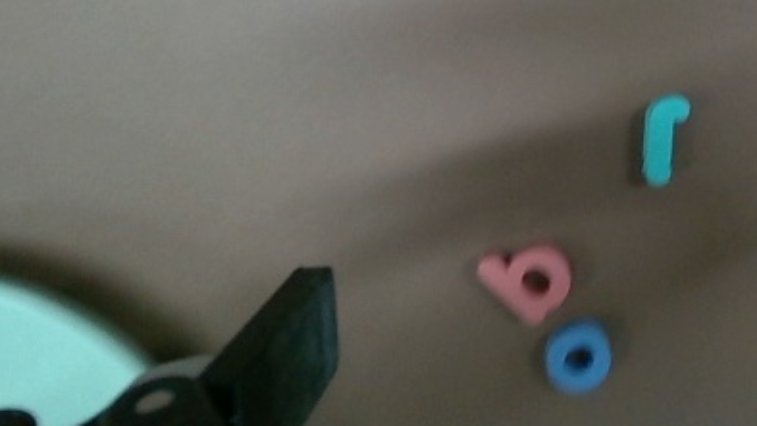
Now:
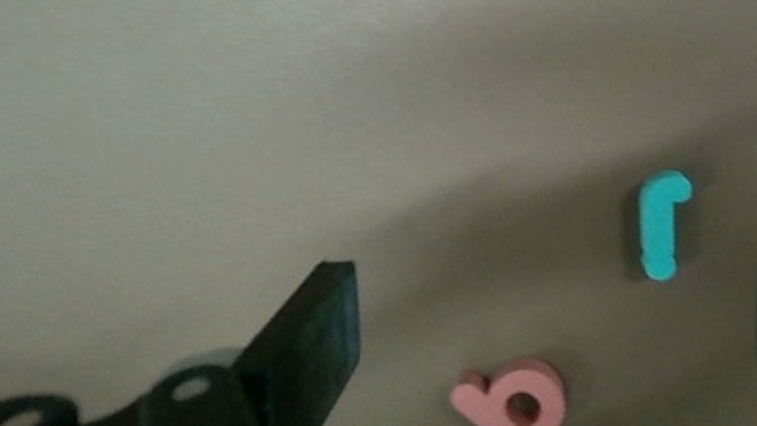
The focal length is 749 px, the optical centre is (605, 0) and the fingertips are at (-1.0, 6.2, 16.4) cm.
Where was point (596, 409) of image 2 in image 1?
[596, 288]
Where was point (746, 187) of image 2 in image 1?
[734, 113]
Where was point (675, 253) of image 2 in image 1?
[671, 162]
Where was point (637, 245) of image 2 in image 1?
[640, 155]
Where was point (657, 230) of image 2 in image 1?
[658, 143]
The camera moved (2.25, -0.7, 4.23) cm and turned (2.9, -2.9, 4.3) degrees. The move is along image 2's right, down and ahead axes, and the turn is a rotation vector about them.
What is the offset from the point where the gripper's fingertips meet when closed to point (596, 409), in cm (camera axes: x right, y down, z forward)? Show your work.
Same point in image 1: (596, 288)
Lens distortion: small
With the camera's turn undone = (596, 288) rotated by (-2.9, 2.9, -4.3) degrees = (658, 331)
Parallax in y = 331 - 409 = -78 px
Pixels from centre = 331 - 0 = 331 px
Depth = (focal length * move down - pixels from centre * move ahead) / parallax = (749 * (-0.7) - 331 * 4.23) / (-78) = (-524.3 - 1400.13) / (-78) = -1924.43 / (-78) = 24.7 cm
Right of the camera = (x - centre x) * depth / focal length = (596 - 605) * 24.7 / 749 = -0.3 cm
Down from the camera = (y - centre y) * depth / focal length = (409 - 0) * 24.7 / 749 = 13.5 cm
From the fingertips = (right, down, depth) - fingertips = (-0.3, 13.5, 24.7) - (-1.0, 6.2, 16.4) = (0.7, 7.3, 8.3) cm
Is that point where the fingertips would close? no
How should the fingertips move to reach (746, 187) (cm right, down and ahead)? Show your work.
Same point in image 1: (734, 113)
Lens distortion: small
With the camera's turn undone = (734, 113) rotated by (-2.9, 2.9, -4.3) degrees = (784, 142)
Parallax in y = 142 - 187 = -45 px
Pixels from centre = 142 - 0 = 142 px
Depth = (focal length * move down - pixels from centre * move ahead) / parallax = (749 * (-0.7) - 142 * 4.23) / (-45) = (-524.3 - 600.66) / (-45) = -1124.96 / (-45) = 25.0 cm
Right of the camera = (x - centre x) * depth / focal length = (746 - 605) * 25.0 / 749 = 4.7 cm
Down from the camera = (y - centre y) * depth / focal length = (187 - 0) * 25.0 / 749 = 6.2 cm
From the fingertips = (right, down, depth) - fingertips = (4.7, 6.2, 25.0) - (-1.0, 6.2, 16.4) = (5.7, 0.0, 8.6) cm
Is that point where the fingertips would close? no
